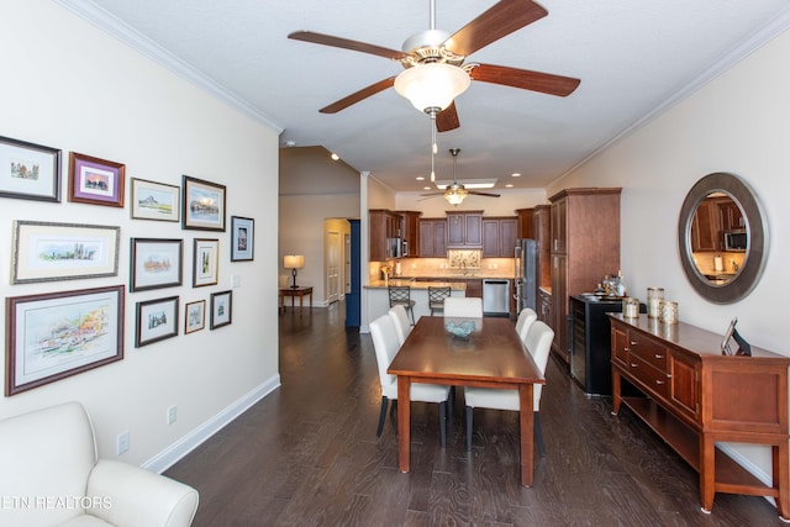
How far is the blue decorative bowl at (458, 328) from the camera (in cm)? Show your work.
Edge pixels: (445, 328), (475, 328)
True size ~ 25.7 cm
Apparent size = 475 - 445 = 30 px
Focal length ~ 370 px
Distance = focal length * true size / apparent size = 370 * 25.7 / 30 = 317.0 cm
